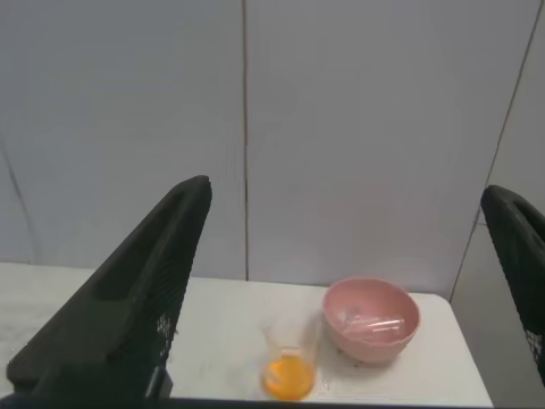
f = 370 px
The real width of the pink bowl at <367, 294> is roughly 14.5 centimetres.
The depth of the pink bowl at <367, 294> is 63.0 centimetres.
